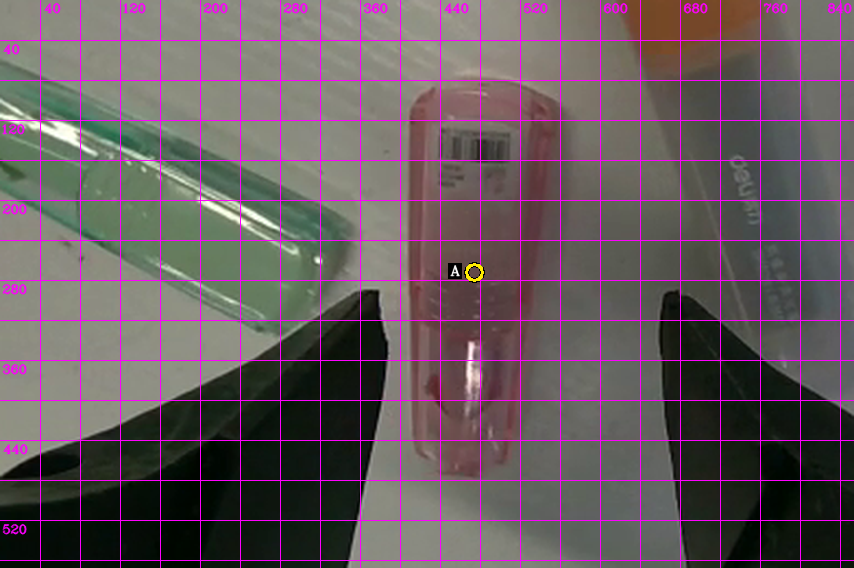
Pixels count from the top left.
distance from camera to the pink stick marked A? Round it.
7in.
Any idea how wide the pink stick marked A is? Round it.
1in.
